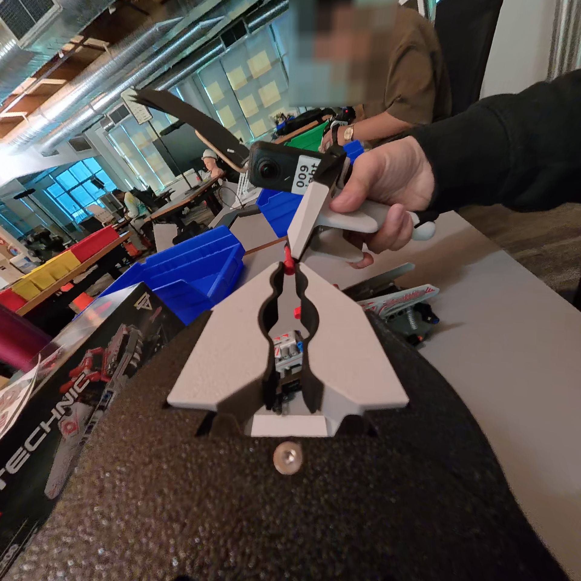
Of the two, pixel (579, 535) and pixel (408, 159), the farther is pixel (408, 159).
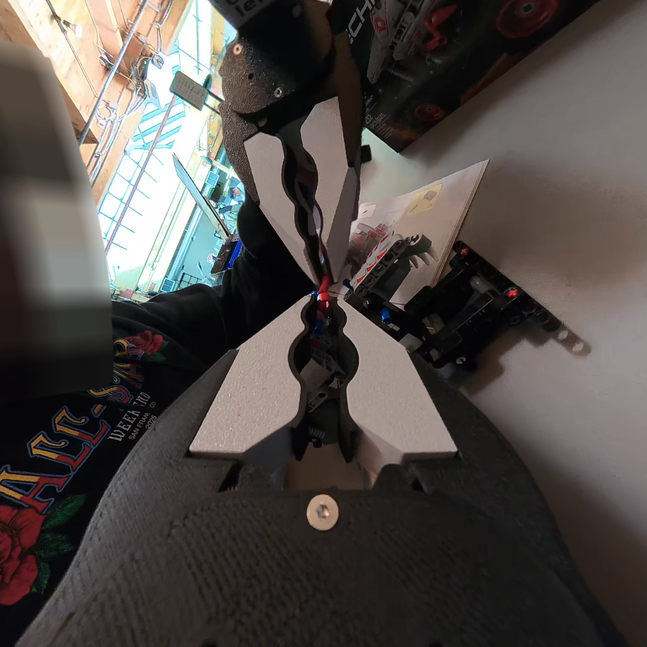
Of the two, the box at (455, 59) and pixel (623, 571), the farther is the box at (455, 59).
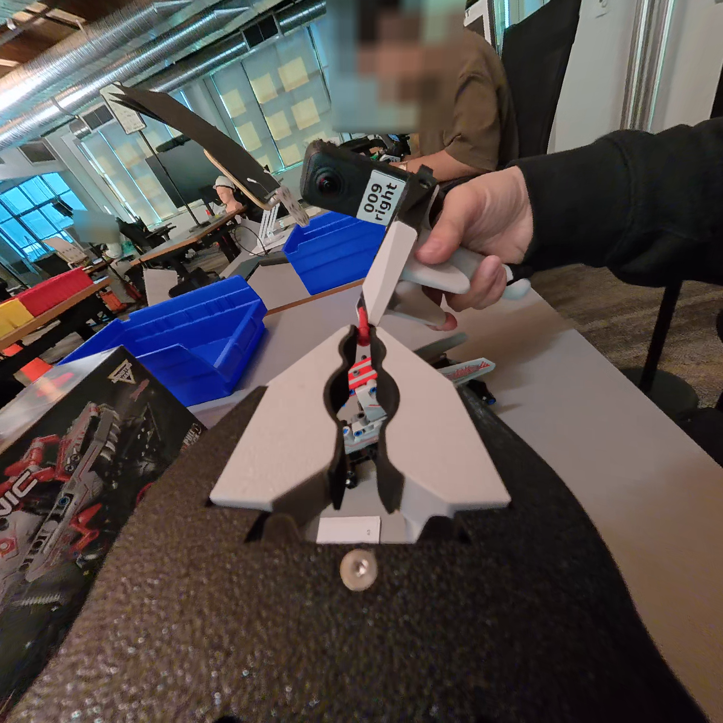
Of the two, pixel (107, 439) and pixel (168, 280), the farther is pixel (168, 280).
